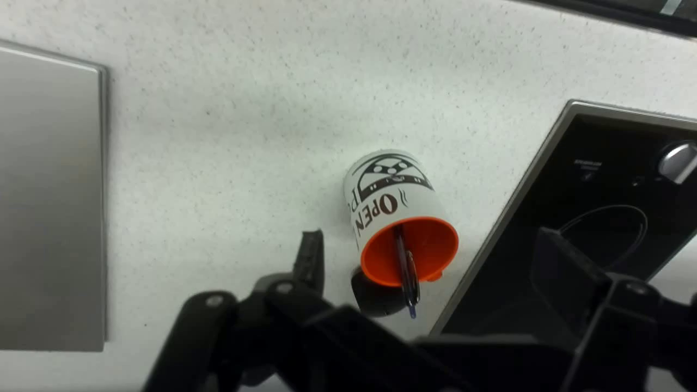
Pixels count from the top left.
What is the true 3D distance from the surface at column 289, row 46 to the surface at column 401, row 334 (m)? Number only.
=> 0.442
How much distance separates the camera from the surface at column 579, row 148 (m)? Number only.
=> 0.404
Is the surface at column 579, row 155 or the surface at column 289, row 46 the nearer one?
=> surface at column 289, row 46
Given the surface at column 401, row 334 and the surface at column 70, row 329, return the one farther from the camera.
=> surface at column 401, row 334
